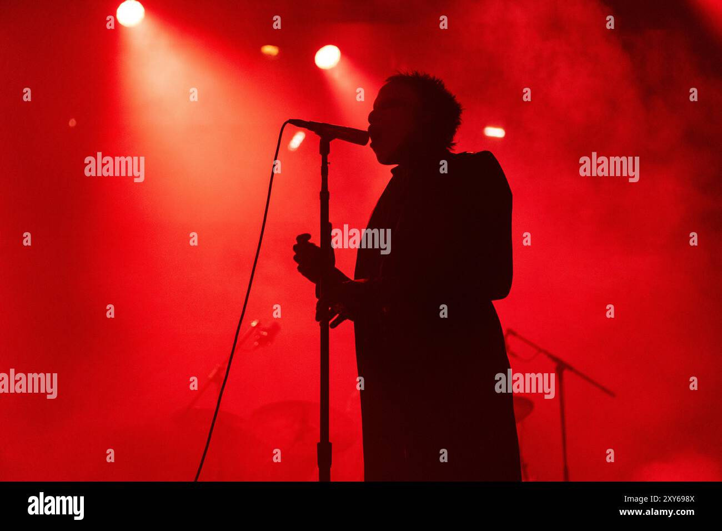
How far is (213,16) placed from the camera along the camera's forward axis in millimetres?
3939

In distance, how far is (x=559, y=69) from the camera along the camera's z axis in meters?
3.89

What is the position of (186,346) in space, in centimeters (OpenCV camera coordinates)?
(-116, 54, 387)

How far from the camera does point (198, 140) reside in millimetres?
4004

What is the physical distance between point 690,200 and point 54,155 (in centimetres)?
421

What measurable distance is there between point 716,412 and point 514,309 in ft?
4.79

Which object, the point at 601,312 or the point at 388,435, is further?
the point at 601,312

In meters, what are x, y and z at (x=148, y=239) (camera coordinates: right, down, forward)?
(-1.43, -0.18, 3.92)

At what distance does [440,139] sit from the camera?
1855 mm

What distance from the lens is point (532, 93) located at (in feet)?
12.9

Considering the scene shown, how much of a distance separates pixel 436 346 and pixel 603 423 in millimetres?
2737

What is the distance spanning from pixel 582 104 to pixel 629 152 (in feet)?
1.49

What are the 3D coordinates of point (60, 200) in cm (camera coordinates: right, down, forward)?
(-197, -43, 382)

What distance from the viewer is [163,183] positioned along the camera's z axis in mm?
3951

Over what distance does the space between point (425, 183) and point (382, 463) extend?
2.68ft

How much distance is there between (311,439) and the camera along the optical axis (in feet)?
11.3

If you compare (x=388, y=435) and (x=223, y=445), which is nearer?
(x=388, y=435)

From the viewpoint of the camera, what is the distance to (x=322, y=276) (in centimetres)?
149

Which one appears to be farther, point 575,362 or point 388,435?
point 575,362

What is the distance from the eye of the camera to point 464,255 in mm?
1594

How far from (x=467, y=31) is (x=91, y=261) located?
2.95 m
